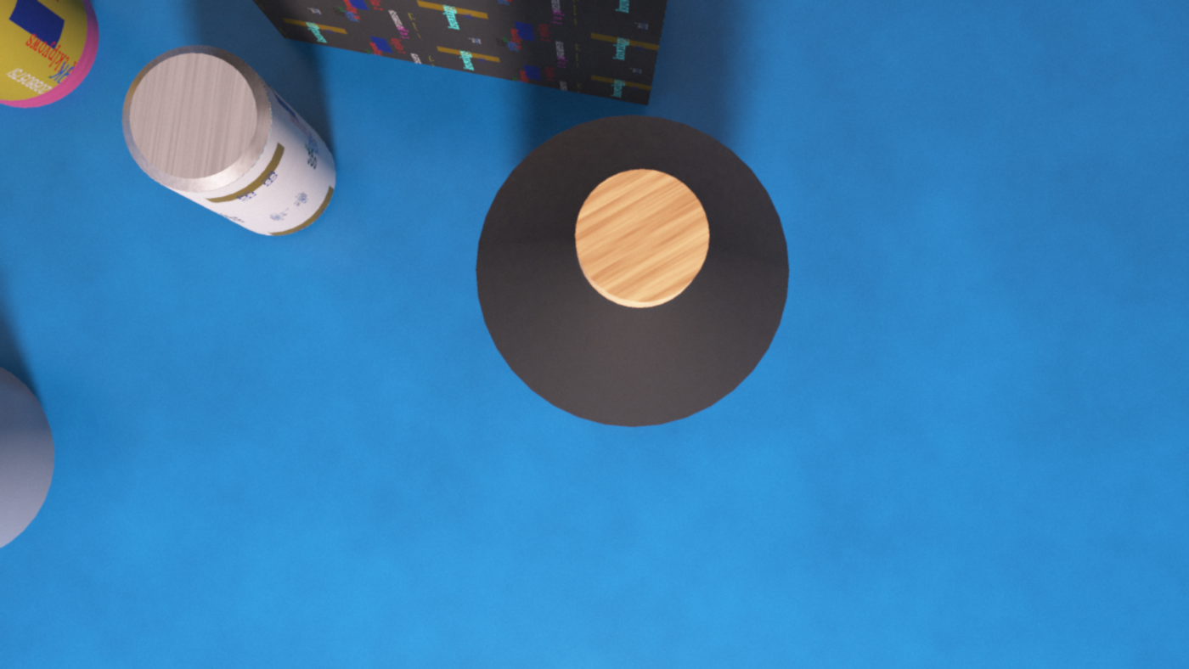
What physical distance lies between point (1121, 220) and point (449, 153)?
0.303m

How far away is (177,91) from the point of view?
49.4cm

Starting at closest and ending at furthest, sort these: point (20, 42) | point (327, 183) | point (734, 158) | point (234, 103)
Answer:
point (734, 158) < point (234, 103) < point (20, 42) < point (327, 183)

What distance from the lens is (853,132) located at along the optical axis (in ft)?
2.061

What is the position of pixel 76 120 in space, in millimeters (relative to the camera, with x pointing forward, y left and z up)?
(628, 234, 96)

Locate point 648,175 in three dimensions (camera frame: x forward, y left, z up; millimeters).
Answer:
(314, -12, 36)

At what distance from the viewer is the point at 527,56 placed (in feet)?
1.897

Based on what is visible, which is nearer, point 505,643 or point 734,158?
point 734,158

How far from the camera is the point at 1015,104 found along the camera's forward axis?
629mm

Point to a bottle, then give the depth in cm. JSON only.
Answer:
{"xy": [632, 271], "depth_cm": 31.3}

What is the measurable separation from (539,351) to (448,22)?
0.722 ft

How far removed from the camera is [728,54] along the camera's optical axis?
0.630m

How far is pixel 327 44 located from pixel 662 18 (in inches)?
7.89

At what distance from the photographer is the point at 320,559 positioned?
2.028 feet

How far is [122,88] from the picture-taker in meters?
0.629

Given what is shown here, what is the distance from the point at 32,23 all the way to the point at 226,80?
123 millimetres

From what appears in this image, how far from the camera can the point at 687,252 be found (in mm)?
313

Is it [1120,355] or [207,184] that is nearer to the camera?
[207,184]
